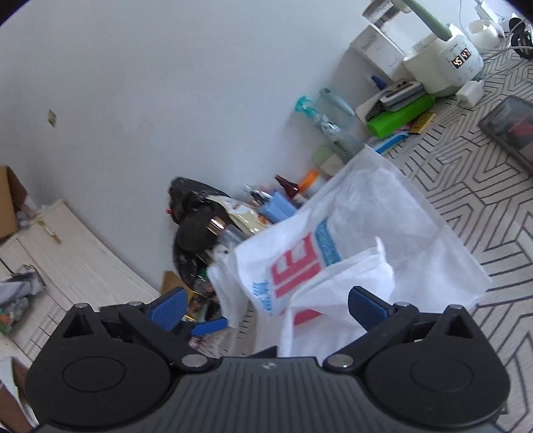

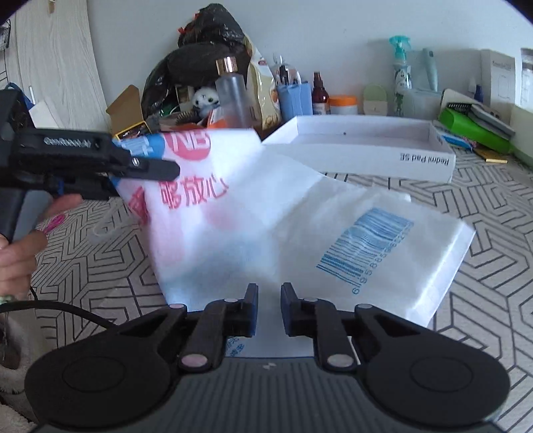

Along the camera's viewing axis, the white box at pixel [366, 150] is 28cm out.
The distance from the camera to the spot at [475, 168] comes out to 27cm.
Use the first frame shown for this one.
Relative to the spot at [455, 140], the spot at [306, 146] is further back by 42cm.
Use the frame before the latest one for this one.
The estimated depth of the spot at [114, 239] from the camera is 114cm.
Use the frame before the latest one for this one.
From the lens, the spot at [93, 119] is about 74cm away.
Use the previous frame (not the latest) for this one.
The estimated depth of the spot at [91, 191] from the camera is 98cm.
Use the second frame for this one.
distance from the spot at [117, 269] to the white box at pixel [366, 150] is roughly 33cm
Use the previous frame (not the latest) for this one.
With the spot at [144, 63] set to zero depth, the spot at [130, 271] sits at 59cm.
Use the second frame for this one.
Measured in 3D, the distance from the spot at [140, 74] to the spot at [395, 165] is 94cm.
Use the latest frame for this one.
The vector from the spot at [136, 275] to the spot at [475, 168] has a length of 48cm.
